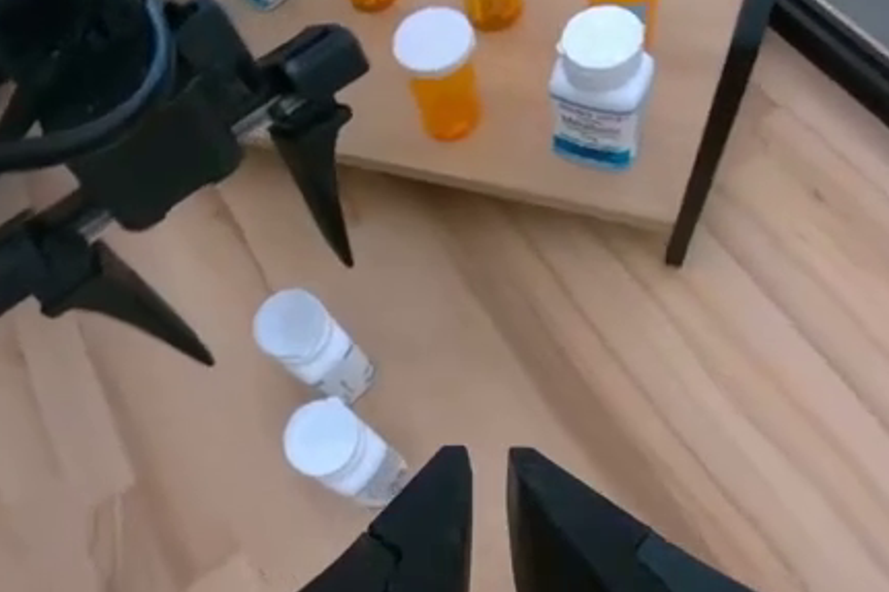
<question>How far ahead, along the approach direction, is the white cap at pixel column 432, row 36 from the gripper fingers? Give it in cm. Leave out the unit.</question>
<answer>31</answer>
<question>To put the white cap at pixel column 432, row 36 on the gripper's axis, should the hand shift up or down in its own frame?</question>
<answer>up</answer>
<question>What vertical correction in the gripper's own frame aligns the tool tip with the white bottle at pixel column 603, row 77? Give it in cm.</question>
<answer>up: 7</answer>
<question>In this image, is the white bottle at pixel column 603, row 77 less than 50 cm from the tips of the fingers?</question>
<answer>Yes.</answer>
